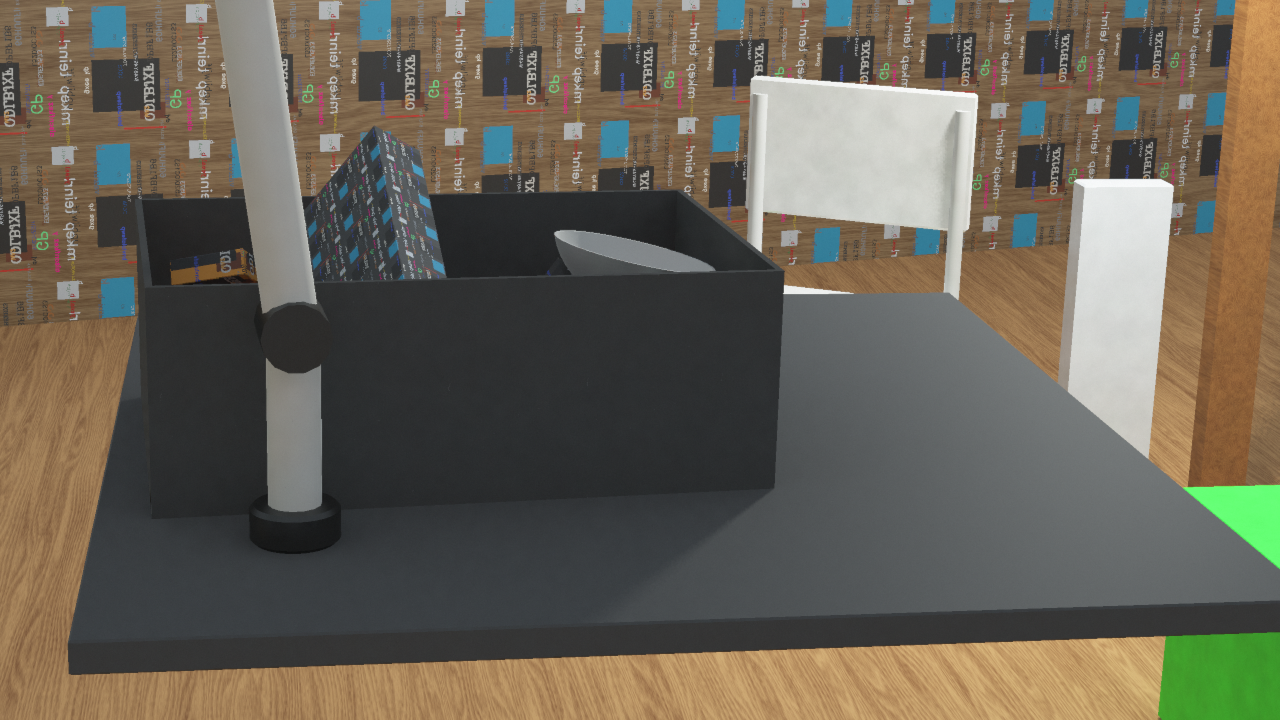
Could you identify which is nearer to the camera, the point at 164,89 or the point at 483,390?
the point at 483,390

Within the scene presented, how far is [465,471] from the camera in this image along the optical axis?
215.4cm

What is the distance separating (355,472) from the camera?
212.9cm

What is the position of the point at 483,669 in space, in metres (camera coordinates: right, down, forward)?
(-0.251, 0.496, 3.638)

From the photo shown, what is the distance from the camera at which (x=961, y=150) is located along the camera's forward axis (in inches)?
159.86

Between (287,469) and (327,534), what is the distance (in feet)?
0.227

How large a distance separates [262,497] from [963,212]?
227.3 cm

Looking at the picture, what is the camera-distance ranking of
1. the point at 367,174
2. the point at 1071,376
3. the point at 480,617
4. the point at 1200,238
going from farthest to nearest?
the point at 1200,238
the point at 1071,376
the point at 367,174
the point at 480,617

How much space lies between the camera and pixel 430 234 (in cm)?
221.1

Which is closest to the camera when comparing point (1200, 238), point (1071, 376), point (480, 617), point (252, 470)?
point (480, 617)

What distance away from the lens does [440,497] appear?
215.6 centimetres

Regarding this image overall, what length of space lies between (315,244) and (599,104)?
385.5 centimetres

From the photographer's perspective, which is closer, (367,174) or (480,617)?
(480,617)

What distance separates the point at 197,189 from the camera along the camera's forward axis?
18.700 feet

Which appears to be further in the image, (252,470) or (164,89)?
(164,89)

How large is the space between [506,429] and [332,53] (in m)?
3.758

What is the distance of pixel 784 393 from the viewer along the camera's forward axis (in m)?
2.558

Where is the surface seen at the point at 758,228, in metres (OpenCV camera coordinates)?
(0.221, -0.246, 4.235)

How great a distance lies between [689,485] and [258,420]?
0.423m

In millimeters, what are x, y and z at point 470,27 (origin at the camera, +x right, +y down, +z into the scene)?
(-440, -864, 5892)

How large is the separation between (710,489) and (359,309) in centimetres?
39.2

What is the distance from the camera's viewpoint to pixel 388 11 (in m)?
5.789

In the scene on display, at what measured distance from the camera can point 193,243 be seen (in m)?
2.432
